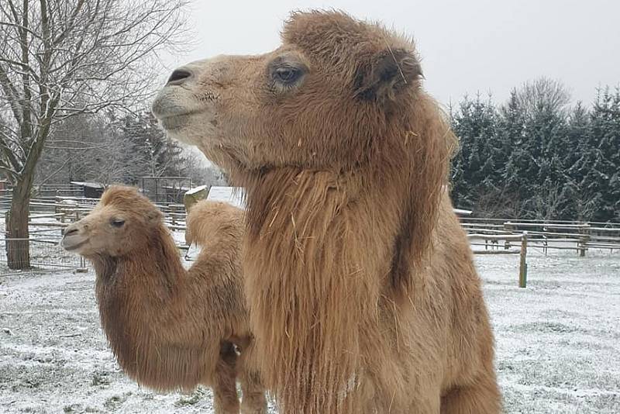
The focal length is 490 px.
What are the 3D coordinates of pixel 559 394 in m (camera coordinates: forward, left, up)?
(5.77, -2.95, -2.21)

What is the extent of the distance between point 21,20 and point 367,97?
49.2ft

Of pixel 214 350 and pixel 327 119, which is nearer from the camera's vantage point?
pixel 327 119

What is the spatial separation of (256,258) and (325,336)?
0.39m

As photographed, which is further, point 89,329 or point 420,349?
point 89,329

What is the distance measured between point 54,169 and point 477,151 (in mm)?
24216

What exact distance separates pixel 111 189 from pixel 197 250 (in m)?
1.91

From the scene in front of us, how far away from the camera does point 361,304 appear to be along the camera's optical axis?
5.73 feet

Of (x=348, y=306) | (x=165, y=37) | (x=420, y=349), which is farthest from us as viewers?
(x=165, y=37)

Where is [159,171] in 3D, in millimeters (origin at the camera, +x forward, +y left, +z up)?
(37500, 11585, 2710)

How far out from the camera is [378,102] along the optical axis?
5.74 ft

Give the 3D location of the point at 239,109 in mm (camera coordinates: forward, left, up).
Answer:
(1804, 262, 360)

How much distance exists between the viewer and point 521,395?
5.67 metres

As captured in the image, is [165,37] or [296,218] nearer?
[296,218]

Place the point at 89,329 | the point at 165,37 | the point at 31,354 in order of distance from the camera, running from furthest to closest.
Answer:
the point at 165,37, the point at 89,329, the point at 31,354

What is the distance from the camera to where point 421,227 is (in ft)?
6.04

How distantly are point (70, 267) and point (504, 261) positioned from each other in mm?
14165

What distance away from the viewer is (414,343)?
2031 mm

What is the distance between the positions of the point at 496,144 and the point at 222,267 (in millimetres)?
26703

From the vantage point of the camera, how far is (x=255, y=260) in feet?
6.10

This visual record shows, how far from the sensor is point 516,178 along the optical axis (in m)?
27.7

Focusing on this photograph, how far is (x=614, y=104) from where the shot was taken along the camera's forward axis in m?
28.4

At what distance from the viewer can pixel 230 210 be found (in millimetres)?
5543
